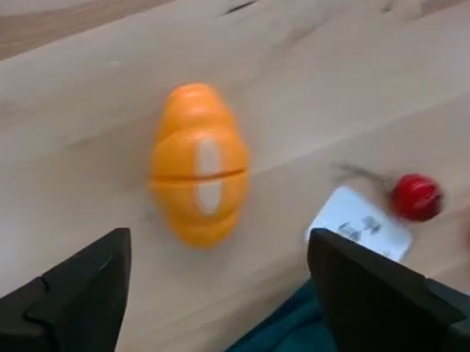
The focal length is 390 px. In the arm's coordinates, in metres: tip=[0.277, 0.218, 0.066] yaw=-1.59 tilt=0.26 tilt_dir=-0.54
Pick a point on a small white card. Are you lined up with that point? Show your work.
Small white card: pixel (350, 215)
Spot straight below the gripper: (201, 213)
Error right in the image ~ 0.082 m
Error up in the image ~ -0.009 m
Image right, in the arm's axes = (cos(yaw), sin(yaw)) = (cos(-1.59), sin(-1.59)) = (-0.019, -1.000)
Image up, in the arm's axes = (-sin(yaw), cos(yaw)) = (1.000, -0.019)
Move = error right * image right + error up * image up = 0.082 * (-0.019, -1.000) + (-0.009) * (1.000, -0.019) = (-0.011, -0.082) m
Goal = tip + move = (0.277, 0.218) + (-0.011, -0.082) = (0.266, 0.136) m
Distance to move = sqrt((-0.011)**2 + (-0.082)**2) = 0.083 m
Lined up (within 0.02 m)? 0.083 >= 0.02, so no
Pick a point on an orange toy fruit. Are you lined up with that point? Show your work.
Orange toy fruit: pixel (198, 179)
Spot straight below the gripper: (201, 213)
Error right in the image ~ -0.001 m
Error up in the image ~ 0.014 m
Image right, in the arm's axes = (cos(yaw), sin(yaw)) = (cos(-1.59), sin(-1.59)) = (-0.019, -1.000)
Image up, in the arm's axes = (-sin(yaw), cos(yaw)) = (1.000, -0.019)
Move = error right * image right + error up * image up = -0.001 * (-0.019, -1.000) + 0.014 * (1.000, -0.019) = (0.014, 0.001) m
Goal = tip + move = (0.277, 0.218) + (0.014, 0.001) = (0.291, 0.219) m
Distance to move = sqrt(0.014**2 + 0.001**2) = 0.014 m
Lined up (within 0.02 m)? 0.014 < 0.02, so yes
